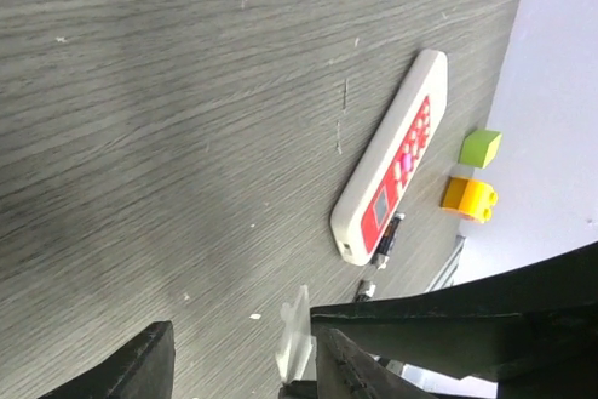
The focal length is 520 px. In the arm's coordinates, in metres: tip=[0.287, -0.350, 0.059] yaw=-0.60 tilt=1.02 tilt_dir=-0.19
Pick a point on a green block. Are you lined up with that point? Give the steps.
Green block: pixel (481, 142)
Where the gripper would land if lowered vertically: (131, 287)
Gap right in the image ≈ 0.439 m
Gap up in the image ≈ -0.057 m, after correcting for the viewing angle (in raw pixels, the point is above the landing spot)
Image right, in the arm's axes = (cos(yaw), sin(yaw)) = (cos(-0.60), sin(-0.60)) = (0.825, -0.565)
Image up, in the arm's axes = (-sin(yaw), cos(yaw)) = (0.565, 0.825)
Move = gap right × image right + gap up × image up = 0.439 × (0.825, -0.565) + (-0.057) × (0.565, 0.825) = (0.330, -0.295) m
Goal = tip + move = (0.287, -0.350) + (0.330, -0.295) = (0.617, -0.645) m
Distance to move = √(0.330² + (-0.295)²) = 0.443 m
Lined up (within 0.02 m)? 0.443 ≥ 0.02, so no
